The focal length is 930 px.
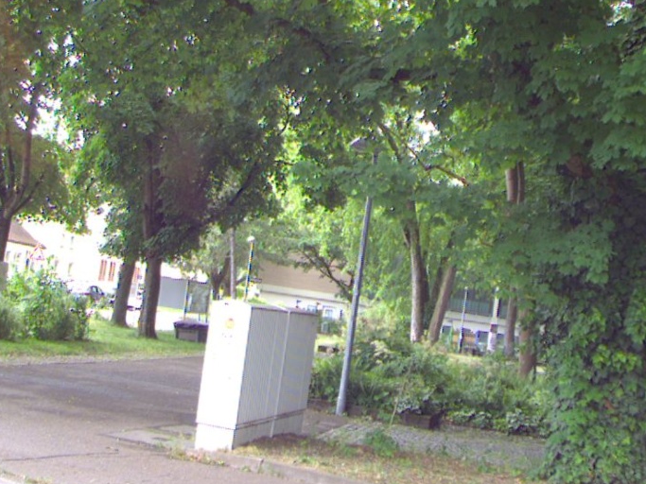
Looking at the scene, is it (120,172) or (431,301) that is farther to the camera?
(431,301)

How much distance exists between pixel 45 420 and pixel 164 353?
45.5ft

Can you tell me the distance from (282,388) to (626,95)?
182 inches

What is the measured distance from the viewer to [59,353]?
18.5m

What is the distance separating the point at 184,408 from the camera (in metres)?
12.5

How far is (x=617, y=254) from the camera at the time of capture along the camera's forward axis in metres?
7.46

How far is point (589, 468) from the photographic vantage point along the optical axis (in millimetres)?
8476

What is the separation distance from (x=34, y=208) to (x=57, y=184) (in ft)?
5.32

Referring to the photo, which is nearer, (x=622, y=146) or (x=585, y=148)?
(x=622, y=146)

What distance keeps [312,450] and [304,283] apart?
6361cm

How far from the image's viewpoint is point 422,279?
4246 centimetres

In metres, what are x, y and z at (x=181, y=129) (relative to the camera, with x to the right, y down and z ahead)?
(-3.95, -3.01, 25.96)

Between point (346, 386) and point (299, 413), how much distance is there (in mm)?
4318

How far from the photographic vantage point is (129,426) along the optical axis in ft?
32.1

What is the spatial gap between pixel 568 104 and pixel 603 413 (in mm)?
2885

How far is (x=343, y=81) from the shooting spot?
961 cm

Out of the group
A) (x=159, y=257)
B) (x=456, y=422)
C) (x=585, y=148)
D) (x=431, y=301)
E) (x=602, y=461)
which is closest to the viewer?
(x=585, y=148)

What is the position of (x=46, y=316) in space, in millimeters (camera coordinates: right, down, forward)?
(-6275, 1634, 20947)

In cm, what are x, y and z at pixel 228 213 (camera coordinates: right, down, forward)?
(-267, -77, 2626)

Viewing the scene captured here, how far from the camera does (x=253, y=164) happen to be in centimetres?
2914

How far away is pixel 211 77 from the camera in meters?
13.7

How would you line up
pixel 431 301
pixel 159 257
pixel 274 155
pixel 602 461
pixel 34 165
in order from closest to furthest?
pixel 602 461 → pixel 274 155 → pixel 159 257 → pixel 34 165 → pixel 431 301

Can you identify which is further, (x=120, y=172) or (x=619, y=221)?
(x=120, y=172)
